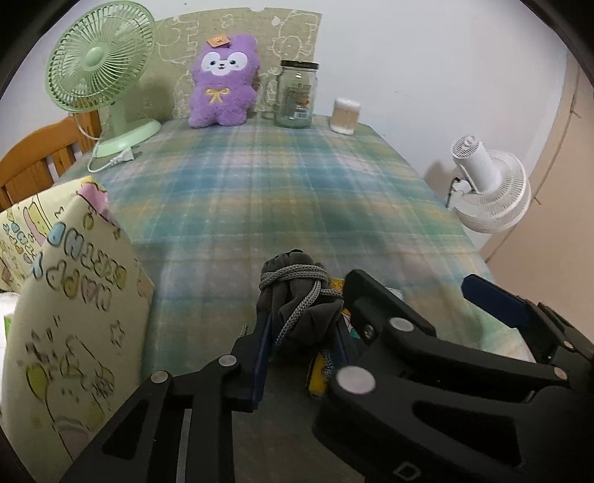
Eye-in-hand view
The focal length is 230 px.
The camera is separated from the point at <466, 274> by 198 millimeters.
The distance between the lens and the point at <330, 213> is 226 millimeters.
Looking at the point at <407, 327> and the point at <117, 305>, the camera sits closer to the point at <407, 327>.
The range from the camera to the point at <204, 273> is 163 millimeters.
